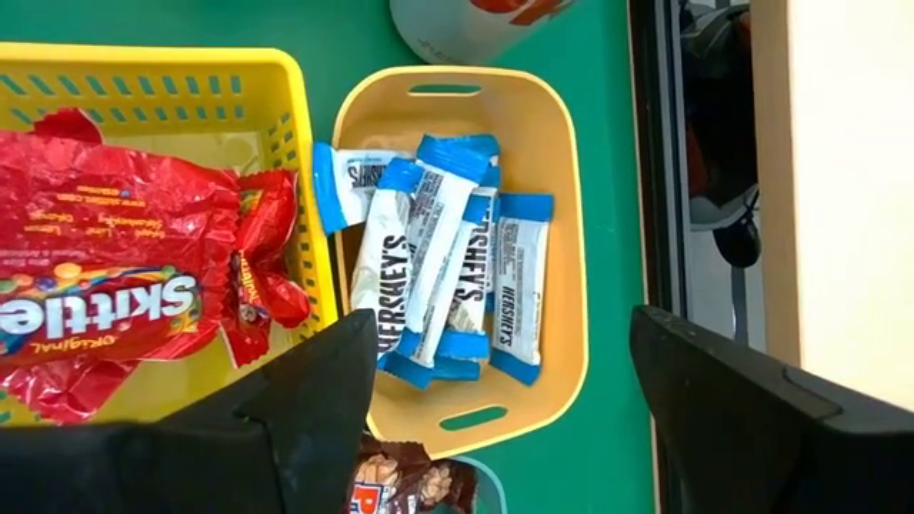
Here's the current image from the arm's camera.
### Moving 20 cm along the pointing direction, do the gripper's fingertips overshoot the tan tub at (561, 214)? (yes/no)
Yes.

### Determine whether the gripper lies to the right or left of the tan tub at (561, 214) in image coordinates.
left

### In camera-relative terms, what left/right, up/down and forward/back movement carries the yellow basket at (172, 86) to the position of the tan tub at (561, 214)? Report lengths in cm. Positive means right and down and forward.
(14.7, 3.9, 5.7)

